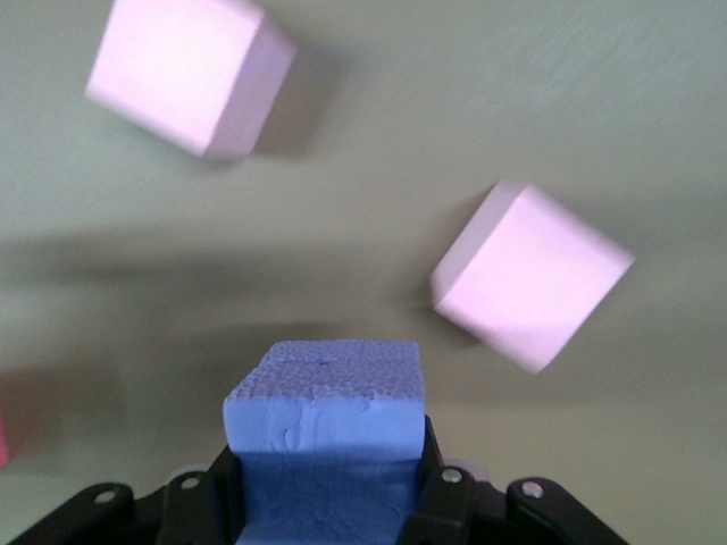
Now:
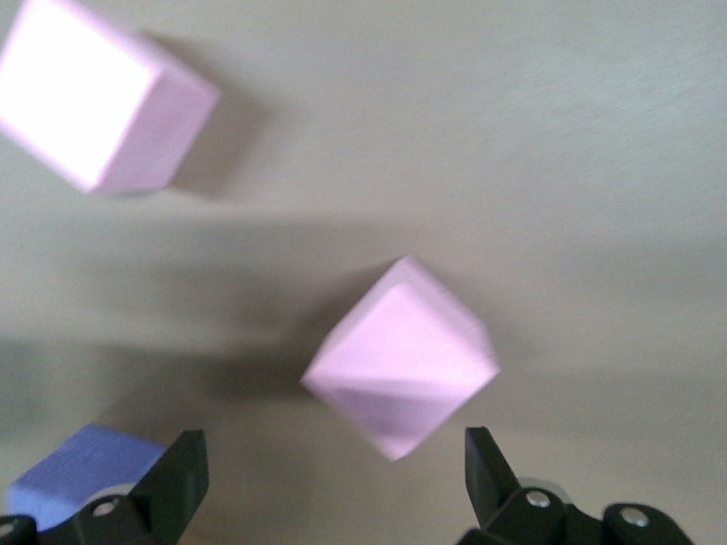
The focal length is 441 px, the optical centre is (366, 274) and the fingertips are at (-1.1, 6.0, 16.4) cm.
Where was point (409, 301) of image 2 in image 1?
[535, 207]
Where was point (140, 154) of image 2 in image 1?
[239, 113]
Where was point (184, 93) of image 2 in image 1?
[274, 45]
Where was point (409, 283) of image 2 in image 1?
[526, 194]
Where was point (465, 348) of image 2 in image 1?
[594, 245]
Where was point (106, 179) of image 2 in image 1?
[215, 139]
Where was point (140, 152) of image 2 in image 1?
[239, 111]
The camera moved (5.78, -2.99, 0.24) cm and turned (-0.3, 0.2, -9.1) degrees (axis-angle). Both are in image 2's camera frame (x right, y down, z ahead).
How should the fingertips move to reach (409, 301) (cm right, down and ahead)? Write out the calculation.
In image 1: (535, 207)
Lens distortion: small
Corrected for the turn = (535, 207) rotated by (0.3, -0.2, 9.1) degrees = (542, 232)
Parallax in x = 542 - 409 = 133 px
Pixels from centre = 542 - 366 = 176 px
Depth = (focal length * move right - pixels from centre * move ahead) / parallax = (441 * 5.78 - 176 * 0.24) / 133 = (2548.98 - 42.24) / 133 = 2506.74 / 133 = 18.8 cm
Right of the camera = (x - centre x) * depth / focal length = (409 - 366) * 18.8 / 441 = 1.8 cm
Down from the camera = (y - centre y) * depth / focal length = (301 - 274) * 18.8 / 441 = 1.2 cm
From the fingertips = (right, down, depth) - fingertips = (1.8, 1.2, 18.8) - (-1.1, 6.0, 16.4) = (2.9, -4.8, 2.4) cm
Between the fingers? no
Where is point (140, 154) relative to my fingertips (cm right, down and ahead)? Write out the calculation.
In image 1: (239, 113)
Lens distortion: small
Corrected for the turn = (239, 113) rotated by (0.3, -0.2, 9.1) degrees = (264, 92)
Parallax in x = 264 - 140 = 124 px
Pixels from centre = 264 - 366 = -102 px
Depth = (focal length * move right - pixels from centre * move ahead) / parallax = (441 * 5.78 - (-102) * 0.24) / 124 = (2548.98 - (-24.48)) / 124 = 2573.46 / 124 = 20.8 cm
Right of the camera = (x - centre x) * depth / focal length = (140 - 366) * 20.8 / 441 = -10.7 cm
Down from the camera = (y - centre y) * depth / focal length = (154 - 274) * 20.8 / 441 = -5.7 cm
From the fingertips = (right, down, depth) - fingertips = (-10.7, -5.7, 20.8) - (-1.1, 6.0, 16.4) = (-9.6, -11.7, 4.4) cm
Between the fingers? no
